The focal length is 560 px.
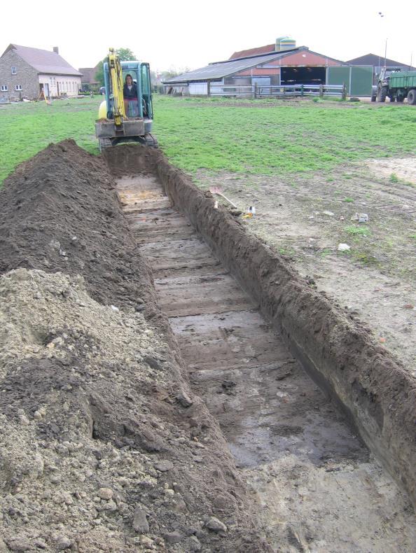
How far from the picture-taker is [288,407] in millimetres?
5816

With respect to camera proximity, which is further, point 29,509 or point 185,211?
point 185,211

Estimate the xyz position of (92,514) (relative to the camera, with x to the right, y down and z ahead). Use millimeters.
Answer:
(-687, 1409, 3295)

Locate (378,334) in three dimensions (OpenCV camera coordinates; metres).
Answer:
(1.81, 0.62, 5.90)

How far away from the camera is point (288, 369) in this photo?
6.46 meters

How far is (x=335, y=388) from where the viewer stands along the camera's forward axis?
5711mm

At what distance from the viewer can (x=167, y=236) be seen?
36.8ft

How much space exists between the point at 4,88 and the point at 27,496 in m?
73.7

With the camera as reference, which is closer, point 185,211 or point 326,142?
point 185,211

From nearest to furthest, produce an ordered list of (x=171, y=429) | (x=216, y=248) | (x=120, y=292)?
(x=171, y=429) → (x=120, y=292) → (x=216, y=248)

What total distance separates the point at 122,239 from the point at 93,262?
5.95 ft

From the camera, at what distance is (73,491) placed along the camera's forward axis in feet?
11.2

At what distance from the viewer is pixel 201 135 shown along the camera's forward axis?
67.7 feet

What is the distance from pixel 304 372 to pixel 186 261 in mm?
3986

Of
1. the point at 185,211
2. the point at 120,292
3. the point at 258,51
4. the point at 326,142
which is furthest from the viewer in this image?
the point at 258,51

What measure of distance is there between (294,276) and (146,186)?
894 cm

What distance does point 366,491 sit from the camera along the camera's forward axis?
457 centimetres

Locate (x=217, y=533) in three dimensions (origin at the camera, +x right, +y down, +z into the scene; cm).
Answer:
(6, 160, 346)

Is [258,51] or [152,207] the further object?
[258,51]

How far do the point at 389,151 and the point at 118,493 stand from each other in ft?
50.6

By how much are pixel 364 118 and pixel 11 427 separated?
23.3 meters

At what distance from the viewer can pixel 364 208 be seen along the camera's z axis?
1065 centimetres

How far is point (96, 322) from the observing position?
18.9 feet
